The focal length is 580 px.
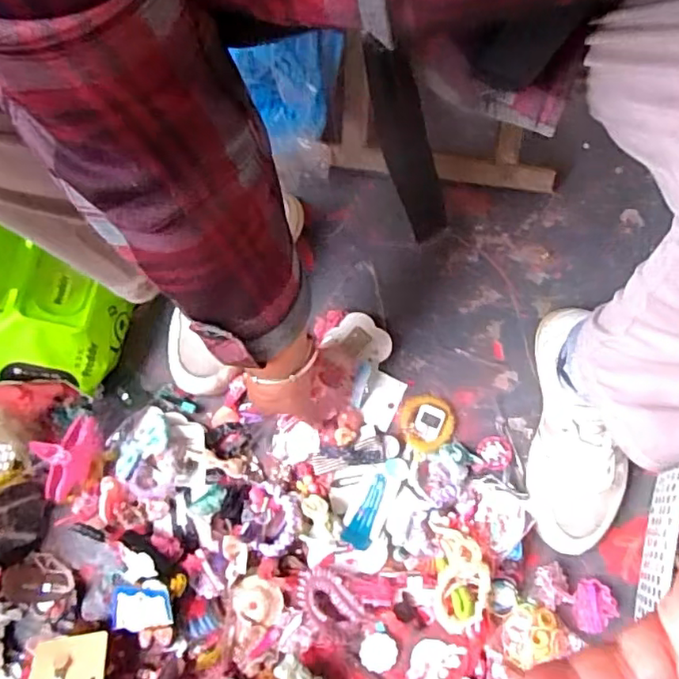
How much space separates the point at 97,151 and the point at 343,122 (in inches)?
17.11

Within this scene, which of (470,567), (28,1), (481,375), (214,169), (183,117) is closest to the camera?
(28,1)

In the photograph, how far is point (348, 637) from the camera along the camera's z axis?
559 mm

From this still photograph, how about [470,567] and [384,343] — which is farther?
[384,343]

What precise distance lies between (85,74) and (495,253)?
50.2 centimetres

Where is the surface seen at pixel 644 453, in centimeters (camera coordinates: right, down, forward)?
(23.7, 8.8, 43.2)

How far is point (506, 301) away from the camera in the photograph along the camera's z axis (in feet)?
2.068

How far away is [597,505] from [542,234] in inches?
11.86

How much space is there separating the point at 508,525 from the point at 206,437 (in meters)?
0.315

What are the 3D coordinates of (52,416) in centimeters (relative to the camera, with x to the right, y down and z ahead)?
(-29.1, 7.9, 63.0)

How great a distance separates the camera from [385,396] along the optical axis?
2.035ft

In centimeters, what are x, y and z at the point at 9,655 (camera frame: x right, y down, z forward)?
(-32.0, 31.0, 60.3)

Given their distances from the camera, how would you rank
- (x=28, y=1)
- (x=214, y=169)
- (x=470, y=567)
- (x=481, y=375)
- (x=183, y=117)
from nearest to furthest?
1. (x=28, y=1)
2. (x=183, y=117)
3. (x=214, y=169)
4. (x=470, y=567)
5. (x=481, y=375)

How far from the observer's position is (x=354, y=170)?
2.253ft

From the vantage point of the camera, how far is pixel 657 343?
358mm

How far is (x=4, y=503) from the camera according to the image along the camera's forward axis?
23.51 inches

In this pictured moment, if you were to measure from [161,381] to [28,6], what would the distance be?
1.543 feet

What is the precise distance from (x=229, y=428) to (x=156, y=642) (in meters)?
0.208

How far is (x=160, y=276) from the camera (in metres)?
0.366

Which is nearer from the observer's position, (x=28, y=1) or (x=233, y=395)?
(x=28, y=1)

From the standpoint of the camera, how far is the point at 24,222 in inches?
17.07

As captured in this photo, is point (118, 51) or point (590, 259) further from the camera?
point (590, 259)

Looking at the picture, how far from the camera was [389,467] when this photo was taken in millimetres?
592
